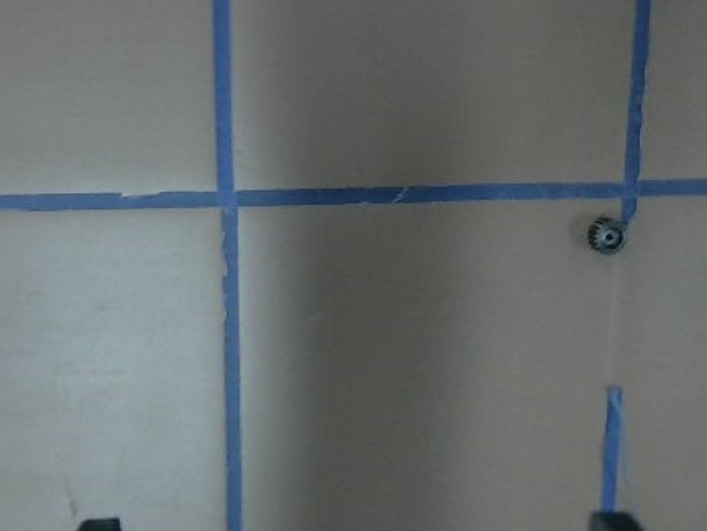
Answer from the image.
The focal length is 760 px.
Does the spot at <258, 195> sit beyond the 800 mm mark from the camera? Nope
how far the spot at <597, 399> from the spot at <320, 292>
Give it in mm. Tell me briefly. Around 188 mm, point to point.
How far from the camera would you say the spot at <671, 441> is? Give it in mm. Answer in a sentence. Its depth is about 503 mm.
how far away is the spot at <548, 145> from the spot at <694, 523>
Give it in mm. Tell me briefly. Somewhere around 267 mm.
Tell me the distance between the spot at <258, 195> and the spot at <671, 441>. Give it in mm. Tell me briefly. approx 305 mm
